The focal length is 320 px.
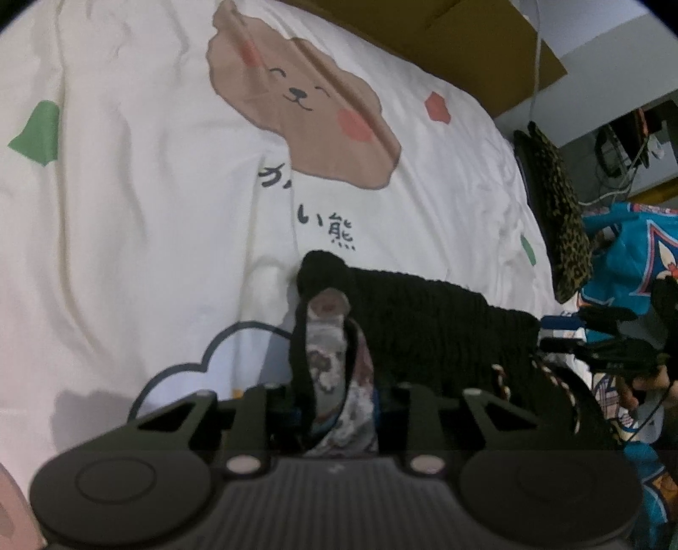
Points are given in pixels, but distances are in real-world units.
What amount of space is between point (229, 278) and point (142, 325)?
5.1cm

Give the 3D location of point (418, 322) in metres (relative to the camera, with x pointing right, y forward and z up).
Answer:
(0.052, 0.196, -0.015)

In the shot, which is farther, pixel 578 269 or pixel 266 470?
pixel 578 269

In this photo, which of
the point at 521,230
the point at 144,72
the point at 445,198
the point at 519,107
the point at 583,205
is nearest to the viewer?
the point at 144,72

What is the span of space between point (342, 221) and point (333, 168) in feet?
0.146

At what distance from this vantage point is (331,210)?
0.208m

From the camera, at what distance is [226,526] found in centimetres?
4.2

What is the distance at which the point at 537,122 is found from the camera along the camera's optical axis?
1.554ft

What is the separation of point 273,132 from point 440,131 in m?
0.251

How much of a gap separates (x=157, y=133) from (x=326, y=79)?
17.6cm

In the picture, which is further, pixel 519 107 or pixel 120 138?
pixel 519 107

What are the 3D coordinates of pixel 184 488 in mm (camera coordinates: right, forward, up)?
(-30, 49, -38)

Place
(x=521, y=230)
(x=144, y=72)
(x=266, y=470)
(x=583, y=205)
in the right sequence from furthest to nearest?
1. (x=583, y=205)
2. (x=521, y=230)
3. (x=144, y=72)
4. (x=266, y=470)

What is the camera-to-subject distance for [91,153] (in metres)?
0.119

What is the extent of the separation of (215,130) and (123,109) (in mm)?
65

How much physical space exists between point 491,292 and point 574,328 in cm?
13.8

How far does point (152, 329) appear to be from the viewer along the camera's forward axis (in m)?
0.126

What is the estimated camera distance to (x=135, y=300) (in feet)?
0.406

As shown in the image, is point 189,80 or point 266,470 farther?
point 189,80

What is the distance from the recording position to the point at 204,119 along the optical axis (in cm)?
16.4

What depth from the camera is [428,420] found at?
0.259 feet

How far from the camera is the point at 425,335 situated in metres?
0.197

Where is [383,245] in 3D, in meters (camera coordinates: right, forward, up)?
(0.034, 0.227, 0.039)
